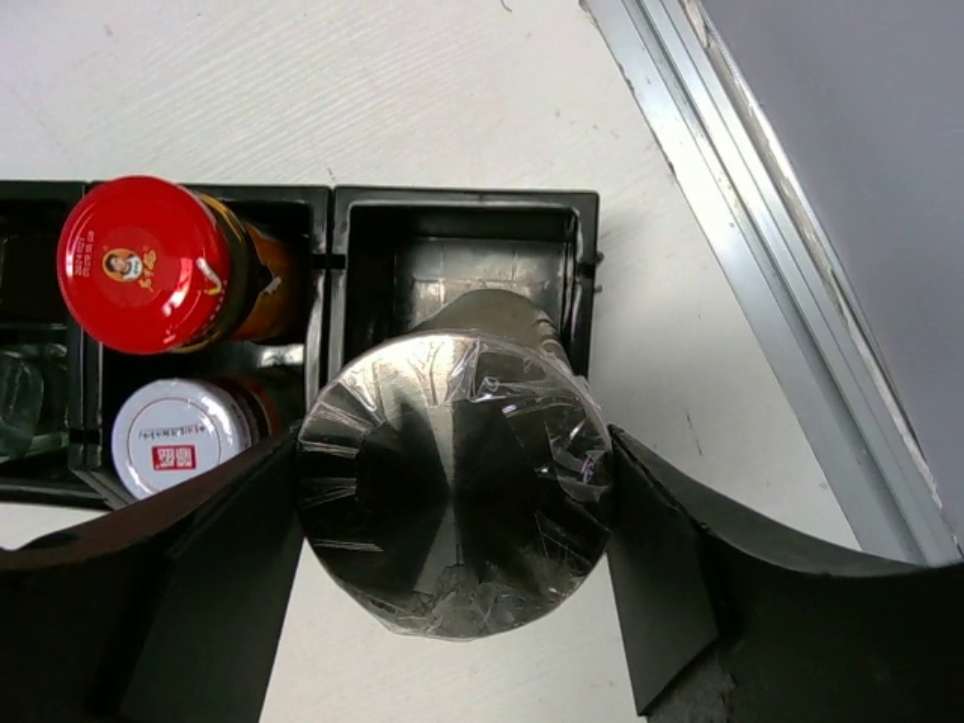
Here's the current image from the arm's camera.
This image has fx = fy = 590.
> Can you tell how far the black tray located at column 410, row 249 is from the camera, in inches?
Maybe 13 in.
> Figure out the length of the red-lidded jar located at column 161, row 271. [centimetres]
Approximately 10 cm.
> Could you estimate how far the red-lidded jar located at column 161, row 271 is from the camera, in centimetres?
21 cm from the camera.
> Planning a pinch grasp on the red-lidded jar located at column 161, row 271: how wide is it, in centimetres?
Looks like 6 cm.
